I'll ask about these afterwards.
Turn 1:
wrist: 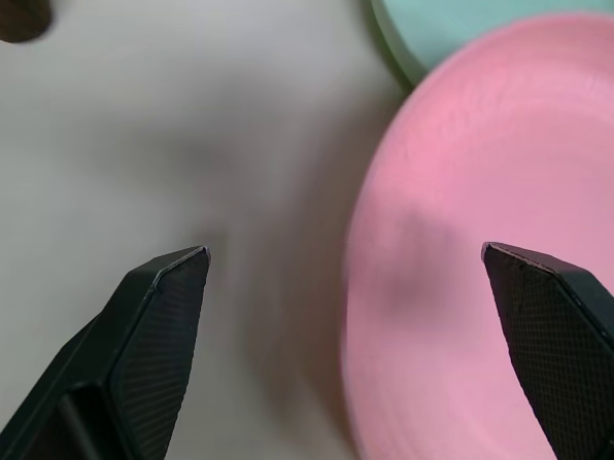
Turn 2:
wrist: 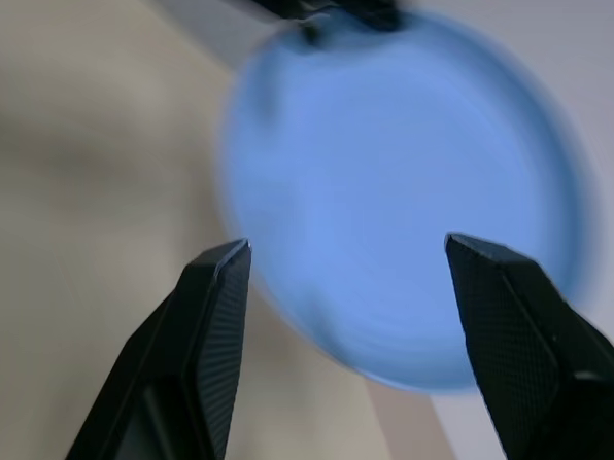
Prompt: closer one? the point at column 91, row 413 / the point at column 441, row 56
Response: the point at column 91, row 413

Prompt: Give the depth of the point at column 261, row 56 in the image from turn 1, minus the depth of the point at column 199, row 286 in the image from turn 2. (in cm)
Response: 8.1 cm

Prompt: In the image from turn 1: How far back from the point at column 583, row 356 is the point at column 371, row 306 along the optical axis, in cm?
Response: 6.3 cm

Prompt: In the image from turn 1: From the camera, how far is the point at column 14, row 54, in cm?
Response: 12.9 cm

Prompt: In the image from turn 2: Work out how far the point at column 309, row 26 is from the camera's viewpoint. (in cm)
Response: 20.7 cm

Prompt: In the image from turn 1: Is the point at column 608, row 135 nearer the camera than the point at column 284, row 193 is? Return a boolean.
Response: false

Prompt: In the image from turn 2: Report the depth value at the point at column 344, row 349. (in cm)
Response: 16.4 cm

